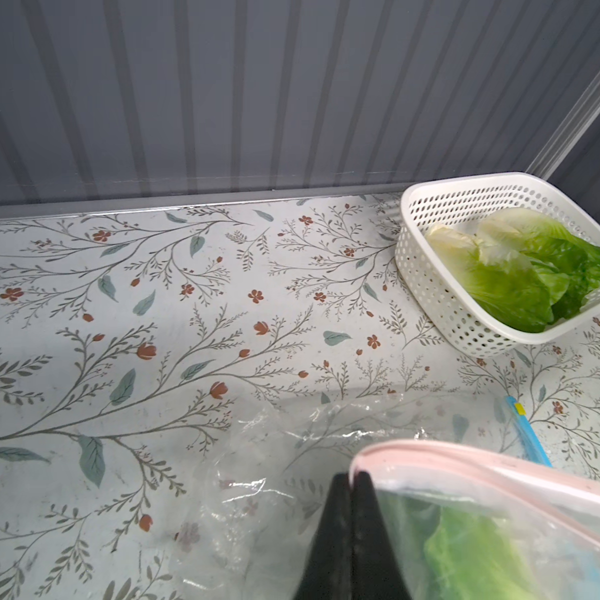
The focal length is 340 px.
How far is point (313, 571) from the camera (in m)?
0.06
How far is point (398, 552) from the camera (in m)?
0.20
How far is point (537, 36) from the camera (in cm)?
52.3
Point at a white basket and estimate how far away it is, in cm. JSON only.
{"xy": [454, 203], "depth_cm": 51.2}
